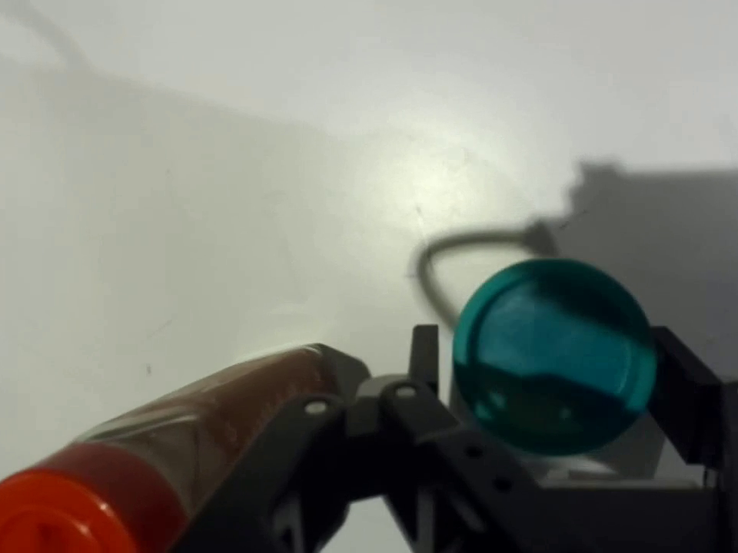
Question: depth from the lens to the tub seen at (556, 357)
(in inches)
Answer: 5.6 inches

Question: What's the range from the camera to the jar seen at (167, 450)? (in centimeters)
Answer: 13.1 centimeters

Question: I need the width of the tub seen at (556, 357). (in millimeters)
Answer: 51 millimeters

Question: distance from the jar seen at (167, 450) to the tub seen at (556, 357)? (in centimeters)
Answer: 9.5 centimeters

